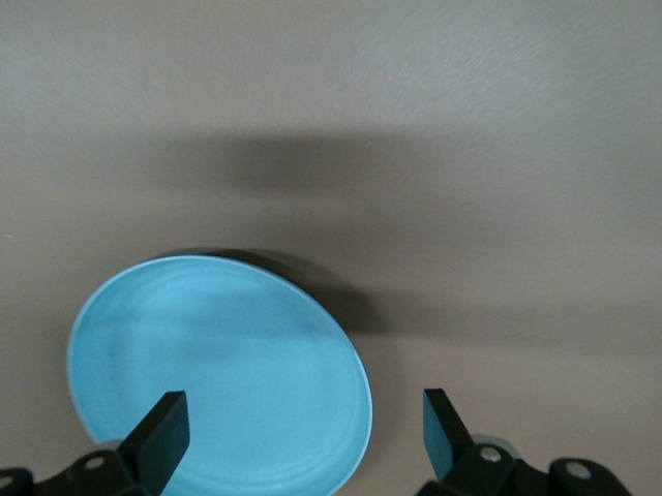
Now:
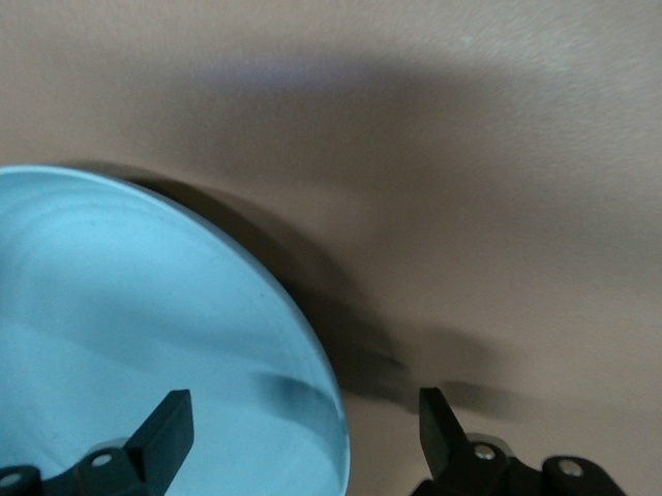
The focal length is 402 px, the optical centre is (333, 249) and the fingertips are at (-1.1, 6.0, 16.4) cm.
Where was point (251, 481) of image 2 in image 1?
[315, 437]
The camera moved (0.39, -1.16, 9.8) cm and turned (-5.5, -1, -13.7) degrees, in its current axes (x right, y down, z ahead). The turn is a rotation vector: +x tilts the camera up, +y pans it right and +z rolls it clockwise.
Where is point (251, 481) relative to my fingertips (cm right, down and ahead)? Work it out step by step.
Same point in image 1: (315, 437)
Lens distortion: small
Without the rotation = (315, 437) rotated by (5.5, 1, 13.7) degrees = (285, 384)
Disparity in y = 384 - 481 = -97 px
Pixels from centre = 384 - 249 = 135 px
Depth = (focal length * move down - pixels from centre * move ahead) / disparity = (402 * (-1.16) - 135 * 9.8) / (-97) = (-466.32 - 1323) / (-97) = -1789.32 / (-97) = 18.4 cm
Right of the camera = (x - centre x) * depth / focal length = (251 - 333) * 18.4 / 402 = -3.8 cm
Down from the camera = (y - centre y) * depth / focal length = (481 - 249) * 18.4 / 402 = 10.6 cm
From the fingertips = (right, down, depth) - fingertips = (-3.8, 10.6, 18.4) - (-1.1, 6.0, 16.4) = (-2.7, 4.6, 2.0) cm
Between the fingers? no
